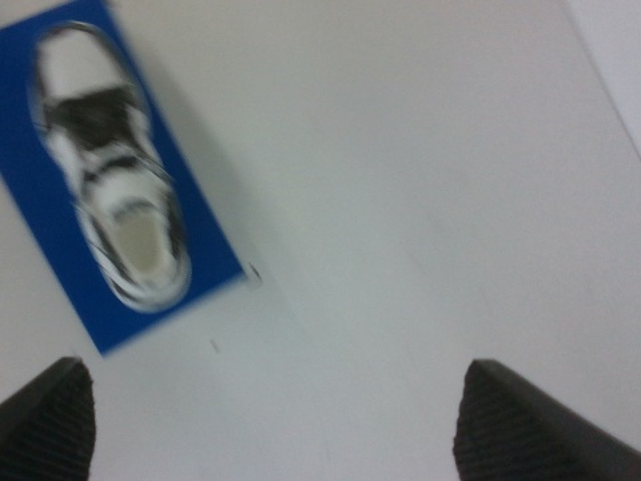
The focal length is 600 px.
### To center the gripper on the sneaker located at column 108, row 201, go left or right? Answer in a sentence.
To line up with the sneaker located at column 108, row 201, the gripper must shift left.

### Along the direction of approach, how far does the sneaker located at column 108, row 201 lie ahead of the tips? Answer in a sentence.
The forward distance from the fingertips along the gripper's pointing direction to the sneaker located at column 108, row 201 is 18.8 cm.

